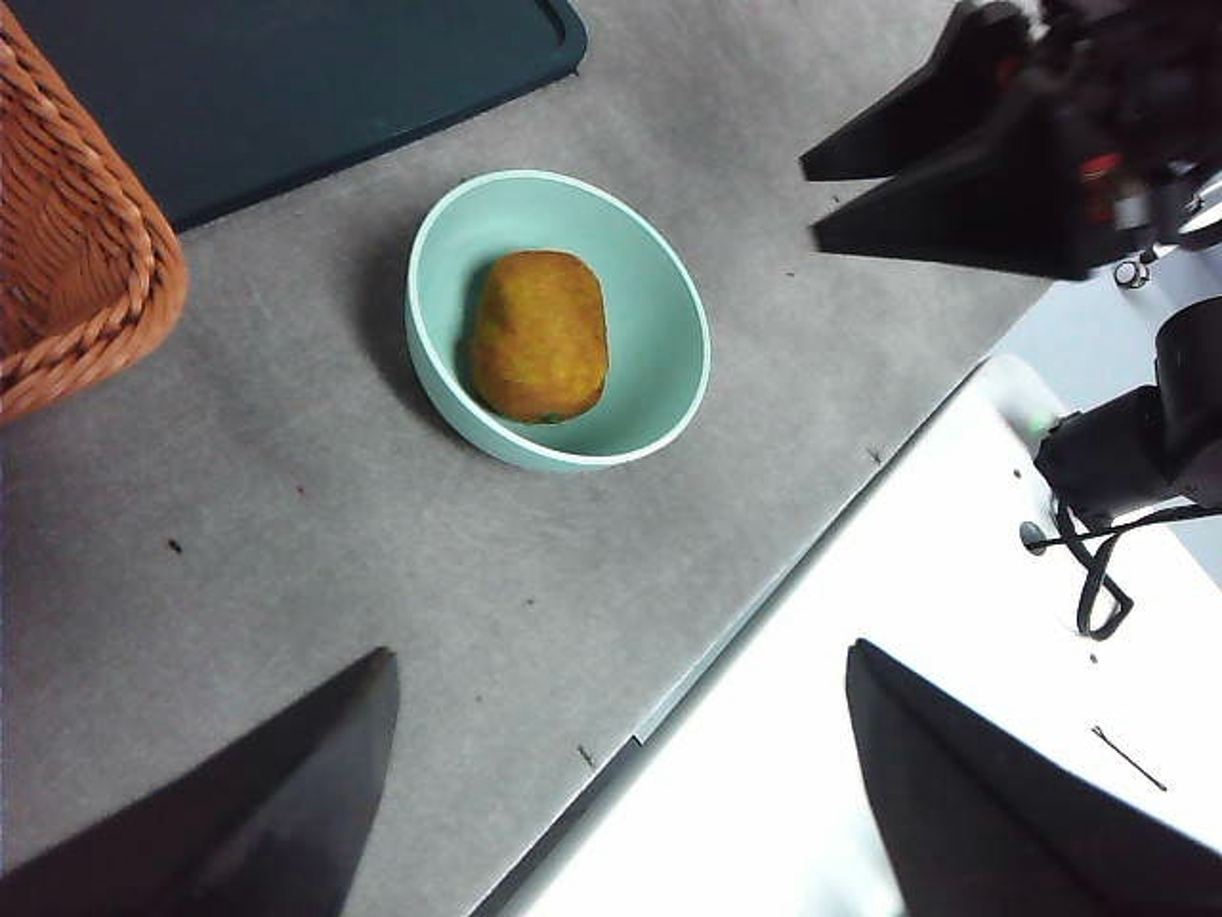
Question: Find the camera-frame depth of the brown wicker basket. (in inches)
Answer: 10.0 inches.

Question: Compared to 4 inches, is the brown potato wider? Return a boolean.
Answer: False

